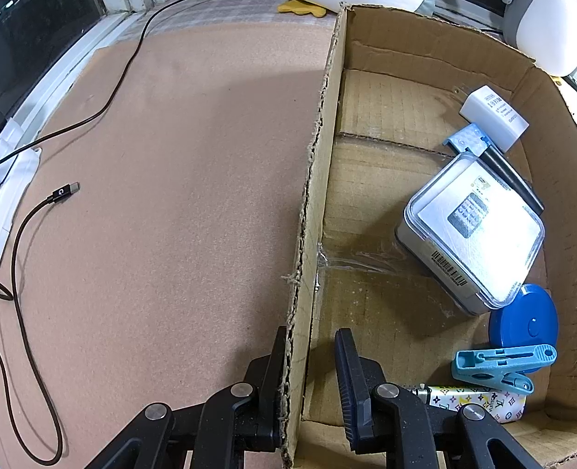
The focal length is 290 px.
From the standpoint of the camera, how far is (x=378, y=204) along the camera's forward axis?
0.501 ft

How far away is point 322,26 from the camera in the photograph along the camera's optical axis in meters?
0.24

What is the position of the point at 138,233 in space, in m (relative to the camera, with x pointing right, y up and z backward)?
(-0.093, 0.002, -0.159)

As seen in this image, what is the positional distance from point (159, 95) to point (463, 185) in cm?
24.0

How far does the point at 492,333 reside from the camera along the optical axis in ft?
0.36

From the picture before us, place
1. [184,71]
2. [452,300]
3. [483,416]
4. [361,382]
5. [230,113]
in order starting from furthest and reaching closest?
[184,71] > [230,113] > [452,300] > [361,382] > [483,416]

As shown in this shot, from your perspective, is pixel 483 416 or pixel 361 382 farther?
pixel 361 382

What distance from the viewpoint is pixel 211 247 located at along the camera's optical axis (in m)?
0.15

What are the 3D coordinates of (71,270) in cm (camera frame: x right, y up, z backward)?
(-15.1, -2.0, -15.4)

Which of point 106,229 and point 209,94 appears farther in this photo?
point 209,94

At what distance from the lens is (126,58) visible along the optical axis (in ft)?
0.82

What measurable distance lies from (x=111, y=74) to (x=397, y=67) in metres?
0.30

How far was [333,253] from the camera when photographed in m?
0.14

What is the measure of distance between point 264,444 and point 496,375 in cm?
10.9

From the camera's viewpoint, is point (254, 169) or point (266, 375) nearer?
point (266, 375)

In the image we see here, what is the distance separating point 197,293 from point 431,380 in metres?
0.13

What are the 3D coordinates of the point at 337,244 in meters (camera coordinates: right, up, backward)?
(0.025, -0.005, -0.145)

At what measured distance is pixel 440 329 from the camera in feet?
0.40

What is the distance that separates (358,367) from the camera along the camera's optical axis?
88mm

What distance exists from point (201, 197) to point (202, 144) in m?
0.04

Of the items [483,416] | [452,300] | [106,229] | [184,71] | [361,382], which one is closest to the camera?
[483,416]

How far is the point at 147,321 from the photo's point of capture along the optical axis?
0.14m

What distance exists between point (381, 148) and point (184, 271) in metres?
0.14
